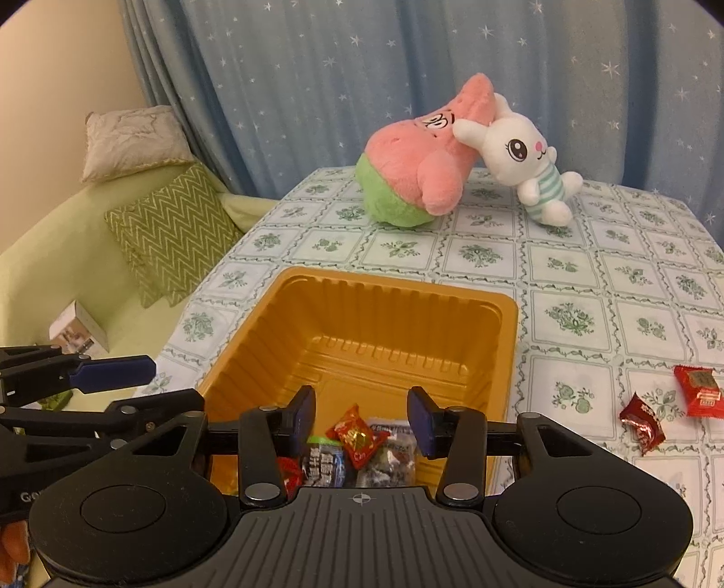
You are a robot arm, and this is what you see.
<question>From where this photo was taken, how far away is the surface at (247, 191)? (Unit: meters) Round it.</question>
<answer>1.22 m</answer>
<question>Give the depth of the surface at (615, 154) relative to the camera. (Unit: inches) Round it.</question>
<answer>17 in</answer>
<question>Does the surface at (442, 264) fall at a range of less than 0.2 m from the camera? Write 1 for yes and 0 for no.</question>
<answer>0</answer>
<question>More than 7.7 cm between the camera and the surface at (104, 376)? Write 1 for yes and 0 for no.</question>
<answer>1</answer>
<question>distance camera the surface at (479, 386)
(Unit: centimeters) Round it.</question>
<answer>23 cm</answer>
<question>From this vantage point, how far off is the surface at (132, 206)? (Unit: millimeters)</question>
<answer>881 mm</answer>
